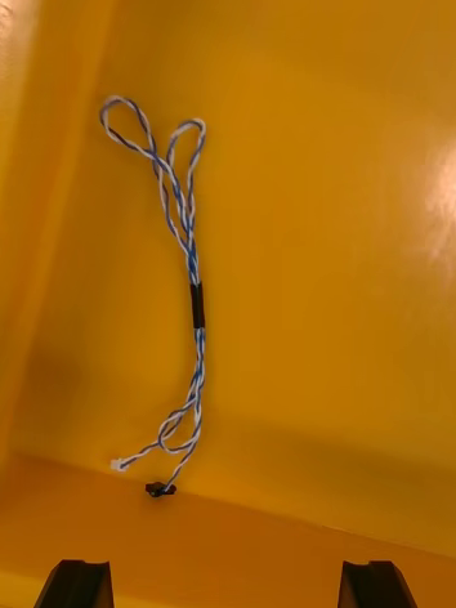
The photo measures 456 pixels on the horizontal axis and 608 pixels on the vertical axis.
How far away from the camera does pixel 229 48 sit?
19.6cm

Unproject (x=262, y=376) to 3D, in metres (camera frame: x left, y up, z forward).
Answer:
(-0.016, -0.033, 0.231)

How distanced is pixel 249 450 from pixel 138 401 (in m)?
0.058

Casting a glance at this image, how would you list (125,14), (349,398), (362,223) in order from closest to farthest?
(125,14), (362,223), (349,398)

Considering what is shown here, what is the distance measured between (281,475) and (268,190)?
0.447ft

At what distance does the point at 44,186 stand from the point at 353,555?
8.68 inches

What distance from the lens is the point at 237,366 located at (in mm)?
229

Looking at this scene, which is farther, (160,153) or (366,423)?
(366,423)

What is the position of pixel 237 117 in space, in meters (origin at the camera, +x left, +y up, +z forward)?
(-0.004, 0.073, 0.202)

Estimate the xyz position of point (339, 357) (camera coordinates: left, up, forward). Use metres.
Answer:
(-0.051, -0.025, 0.232)

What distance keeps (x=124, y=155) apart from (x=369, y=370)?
14.2 centimetres

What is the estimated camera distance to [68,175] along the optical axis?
0.201 metres

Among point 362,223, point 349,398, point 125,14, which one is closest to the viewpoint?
point 125,14

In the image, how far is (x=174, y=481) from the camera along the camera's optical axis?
0.791ft

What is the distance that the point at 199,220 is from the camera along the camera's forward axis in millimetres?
211

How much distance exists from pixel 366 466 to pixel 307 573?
0.058 meters

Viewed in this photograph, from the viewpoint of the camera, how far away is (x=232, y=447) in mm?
240

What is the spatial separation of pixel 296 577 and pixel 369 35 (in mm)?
227

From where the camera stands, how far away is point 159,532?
0.219 meters

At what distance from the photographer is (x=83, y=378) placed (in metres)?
0.225

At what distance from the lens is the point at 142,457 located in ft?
0.778

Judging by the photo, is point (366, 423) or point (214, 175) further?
point (366, 423)

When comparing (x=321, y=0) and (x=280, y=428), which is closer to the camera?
(x=321, y=0)
